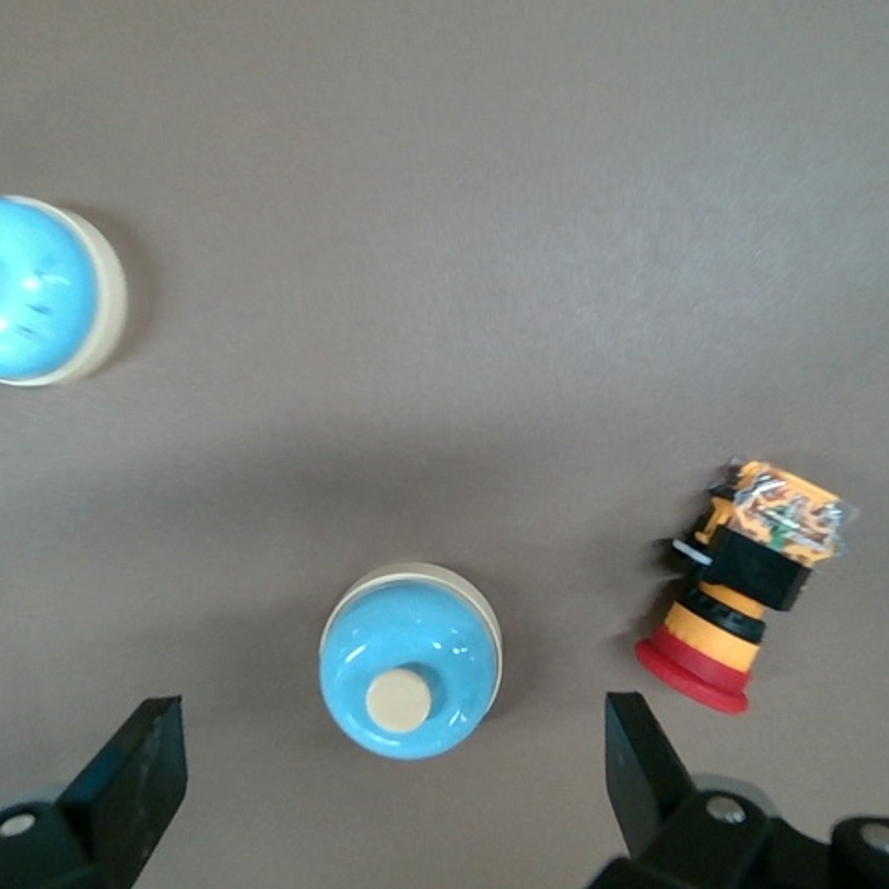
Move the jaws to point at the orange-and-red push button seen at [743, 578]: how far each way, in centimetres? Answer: 10.3 centimetres right, 1.4 centimetres up
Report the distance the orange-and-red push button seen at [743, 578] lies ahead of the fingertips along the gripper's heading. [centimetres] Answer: 5.3 centimetres
